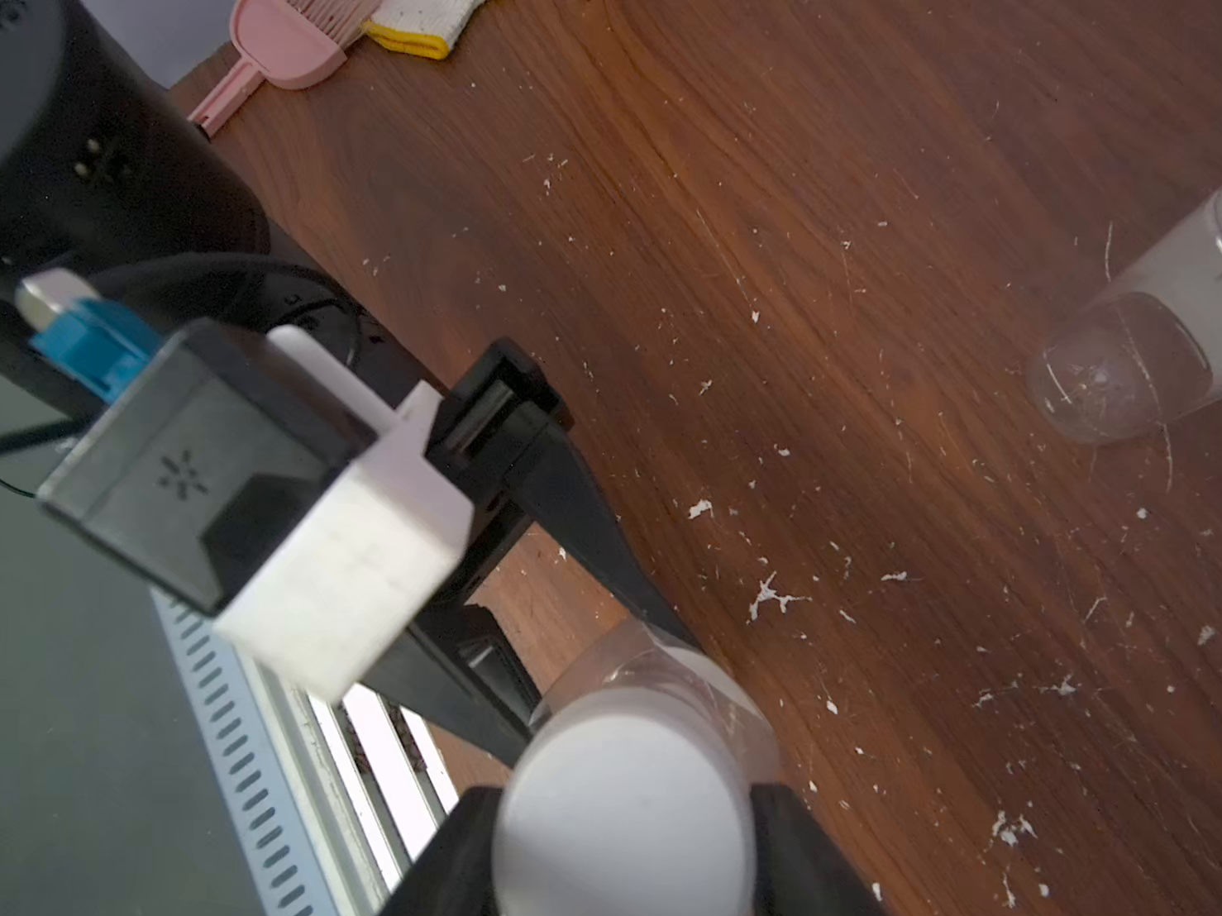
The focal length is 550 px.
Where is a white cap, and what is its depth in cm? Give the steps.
Location: (622, 842)
Opposite edges: (494, 839), (753, 839)
Span in pixels = 753 - 494 = 259 px
Physical span ≈ 3.7 cm
Depth = focal length · physical span / span in pixels = 550 · 3.7 / 259 = 7.9 cm
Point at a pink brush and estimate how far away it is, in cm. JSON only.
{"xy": [291, 35], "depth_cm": 43.0}
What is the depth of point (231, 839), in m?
0.320
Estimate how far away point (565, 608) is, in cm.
32.0
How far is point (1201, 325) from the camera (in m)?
0.196
